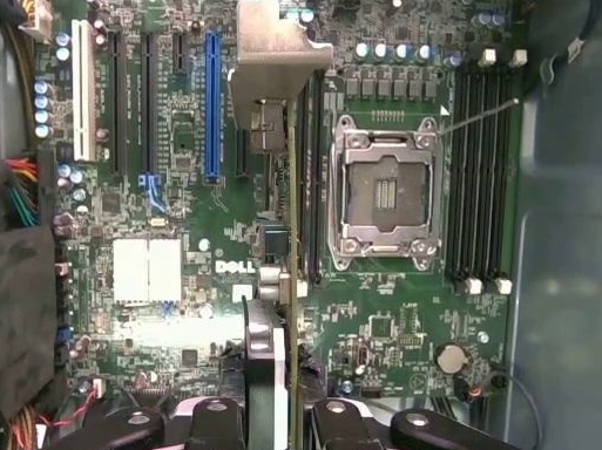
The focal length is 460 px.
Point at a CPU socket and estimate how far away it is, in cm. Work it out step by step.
Pixel: (383, 174)
Edges: (382, 255), (384, 130)
Size in the image = sqrt((384 - 382)^2 + (255 - 130)^2) = 125 px
Physical size: about 8.3 cm
Distance = focal length * physical size / size in the image = 460 * 8.3 / 125 = 30.5 cm
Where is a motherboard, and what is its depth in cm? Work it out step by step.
Pixel: (171, 229)
Edges: (57, 175), (516, 172)
Size in the image = sqrt((516 - 57)^2 + (175 - 172)^2) = 459 px
Physical size: about 30.4 cm
Distance = focal length * physical size / size in the image = 460 * 30.4 / 459 = 30.5 cm
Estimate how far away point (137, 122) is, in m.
0.30
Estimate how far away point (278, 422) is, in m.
0.13
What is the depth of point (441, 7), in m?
0.30
